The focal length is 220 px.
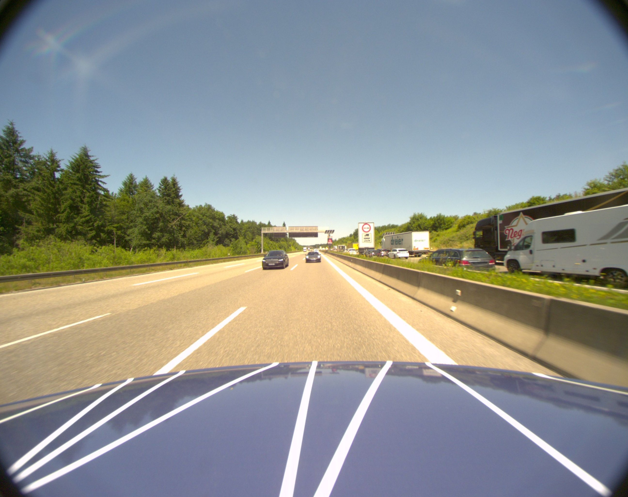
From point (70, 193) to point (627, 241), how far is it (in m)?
62.9

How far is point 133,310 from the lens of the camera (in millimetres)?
6661

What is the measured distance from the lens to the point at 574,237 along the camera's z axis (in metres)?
8.78

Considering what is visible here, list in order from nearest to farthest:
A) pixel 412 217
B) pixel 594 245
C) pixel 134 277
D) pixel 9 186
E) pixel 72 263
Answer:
1. pixel 594 245
2. pixel 134 277
3. pixel 72 263
4. pixel 9 186
5. pixel 412 217

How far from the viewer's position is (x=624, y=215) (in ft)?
24.0

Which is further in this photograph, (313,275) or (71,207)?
(71,207)

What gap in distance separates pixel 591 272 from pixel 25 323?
59.2 ft

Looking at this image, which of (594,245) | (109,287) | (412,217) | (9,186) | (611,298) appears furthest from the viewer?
(412,217)

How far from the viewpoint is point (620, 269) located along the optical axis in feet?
24.4

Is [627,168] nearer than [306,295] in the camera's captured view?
No

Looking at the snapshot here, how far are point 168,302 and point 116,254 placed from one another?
21325mm

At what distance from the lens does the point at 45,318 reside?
607 centimetres

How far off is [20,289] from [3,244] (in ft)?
152

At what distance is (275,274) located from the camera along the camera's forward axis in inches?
621

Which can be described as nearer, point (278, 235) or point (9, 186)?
point (9, 186)

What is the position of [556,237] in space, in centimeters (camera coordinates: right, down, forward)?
(1036, -59, 948)

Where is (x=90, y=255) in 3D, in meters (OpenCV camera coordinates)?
(-21.04, 0.39, 20.62)

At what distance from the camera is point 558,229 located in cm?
930

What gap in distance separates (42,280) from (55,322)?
9788 millimetres

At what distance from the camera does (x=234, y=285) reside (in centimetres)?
1113

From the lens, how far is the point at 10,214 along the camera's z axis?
132ft

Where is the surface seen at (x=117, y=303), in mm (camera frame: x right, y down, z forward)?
(-6933, 1850, 7731)

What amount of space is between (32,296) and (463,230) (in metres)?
54.9
